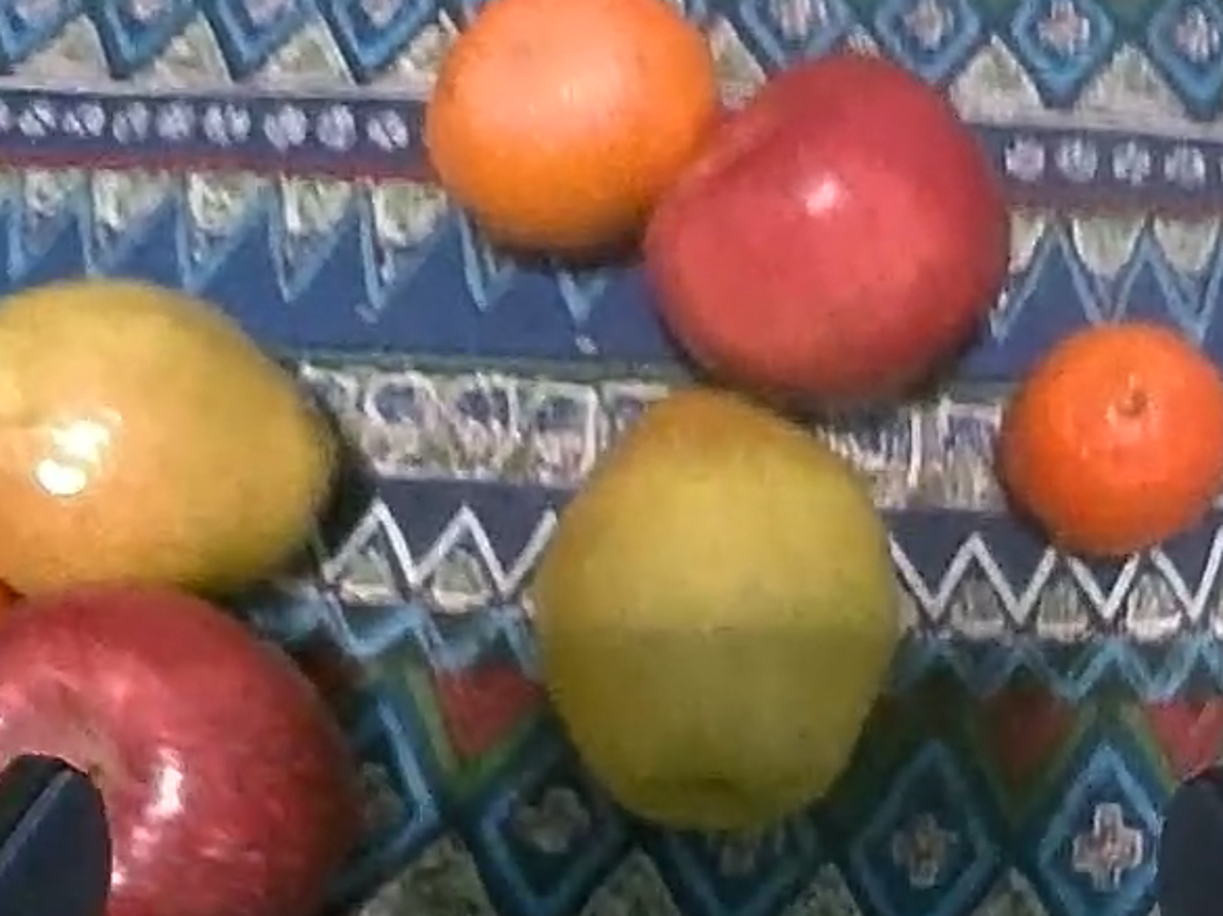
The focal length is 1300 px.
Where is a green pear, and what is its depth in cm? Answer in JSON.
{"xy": [718, 588], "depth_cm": 20.3}
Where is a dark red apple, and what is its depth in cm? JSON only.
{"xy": [208, 741], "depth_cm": 18.6}
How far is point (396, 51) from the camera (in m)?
0.33
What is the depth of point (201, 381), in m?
0.23
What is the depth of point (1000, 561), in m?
0.26
